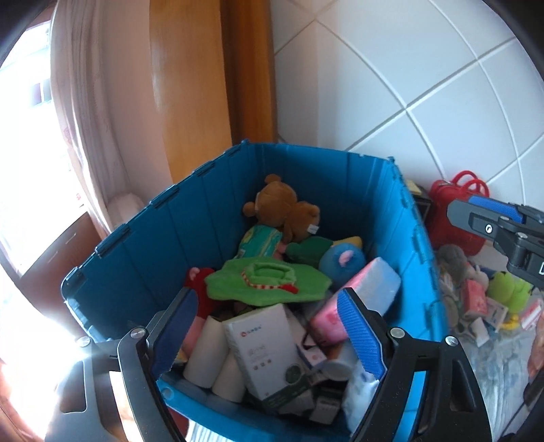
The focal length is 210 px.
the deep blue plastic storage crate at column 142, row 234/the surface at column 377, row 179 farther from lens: surface at column 377, row 179
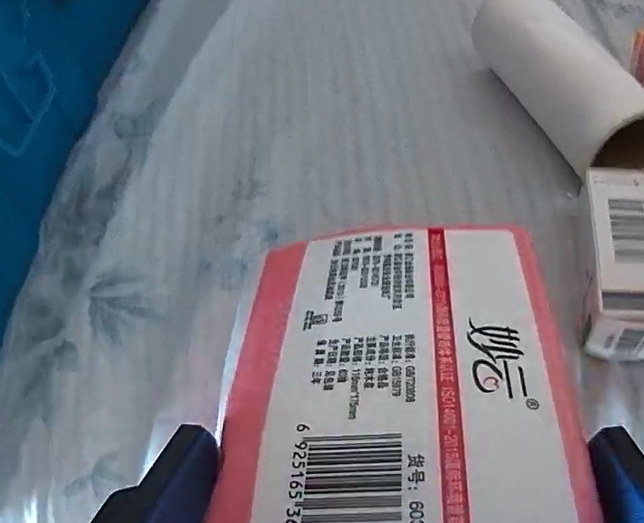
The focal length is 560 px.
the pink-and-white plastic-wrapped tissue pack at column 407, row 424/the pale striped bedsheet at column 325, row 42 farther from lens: pale striped bedsheet
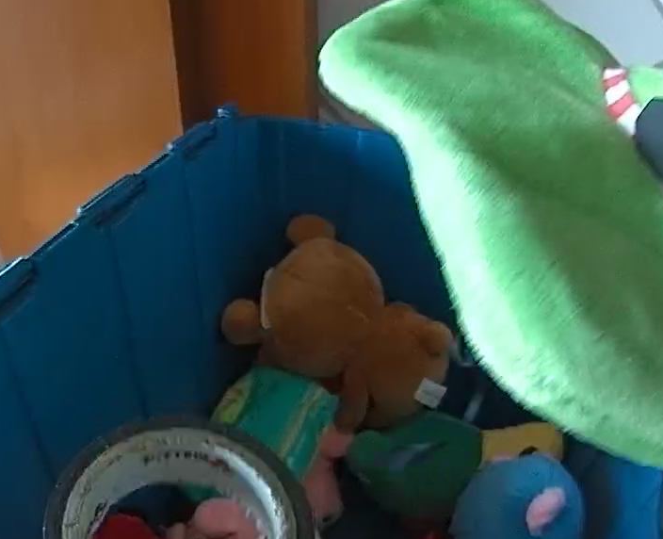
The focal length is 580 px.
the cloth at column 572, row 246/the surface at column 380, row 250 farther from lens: surface at column 380, row 250
